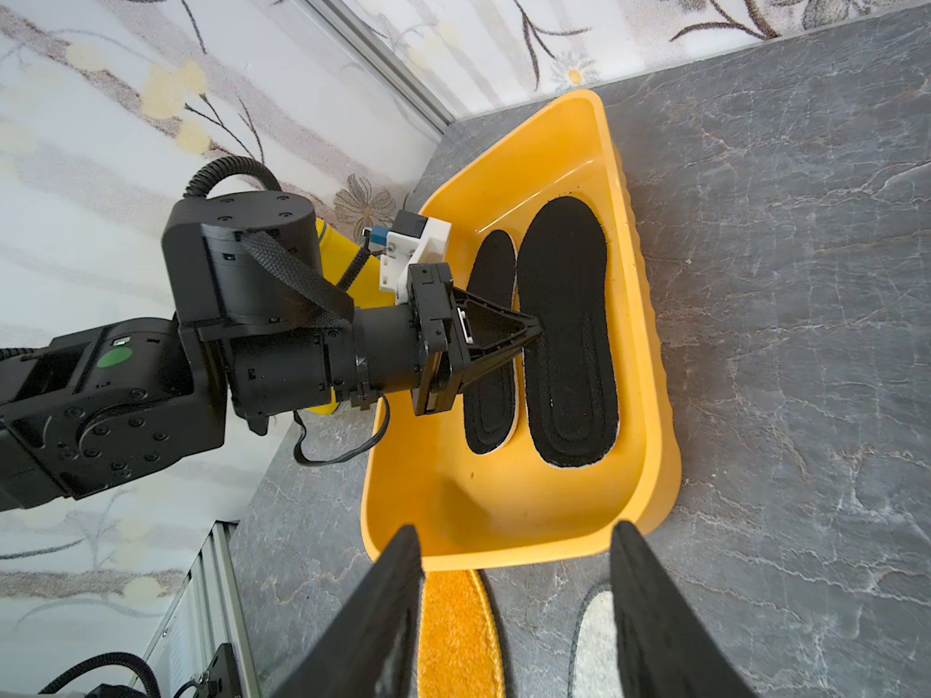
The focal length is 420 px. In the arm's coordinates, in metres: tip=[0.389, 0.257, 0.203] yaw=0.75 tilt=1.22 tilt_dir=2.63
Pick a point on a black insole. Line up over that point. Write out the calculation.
Black insole: pixel (563, 249)
Going straight down, the gripper lands at: (754, 608)
Gap right in the image ≈ -0.072 m
Gap up in the image ≈ 0.257 m
Image right, in the arm's axes = (cos(yaw), sin(yaw)) = (cos(0.75), sin(0.75)) = (0.732, 0.682)
Image up, in the arm's axes = (-sin(yaw), cos(yaw)) = (-0.682, 0.732)
Move = gap right × image right + gap up × image up = -0.072 × (0.732, 0.682) + 0.257 × (-0.682, 0.732) = (-0.228, 0.139) m
Goal = tip + move = (0.389, 0.257) + (-0.228, 0.139) = (0.161, 0.396) m
Distance to move = √((-0.228)² + 0.139²) = 0.267 m
Already lined up (within 0.02 m)? 0.267 ≥ 0.02, so no
